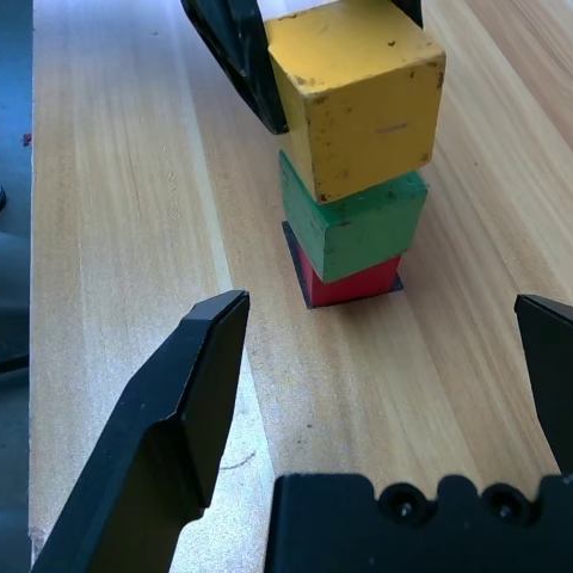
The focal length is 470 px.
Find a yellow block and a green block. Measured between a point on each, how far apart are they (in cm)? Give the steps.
Yellow block: pixel (352, 90), depth: about 11.5 cm
Green block: pixel (357, 228), depth: about 16.2 cm
Gap across the image: about 2.9 cm
Depth gap = 16.2 - 11.5 = 4.7 cm
Straight-line distance = sqrt(gap across the image^2 + depth gap^2) = sqrt(2.9^2 + 4.7^2) = 5.5 cm
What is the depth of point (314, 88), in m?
0.113
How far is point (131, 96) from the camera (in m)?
0.287
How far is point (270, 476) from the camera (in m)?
0.187
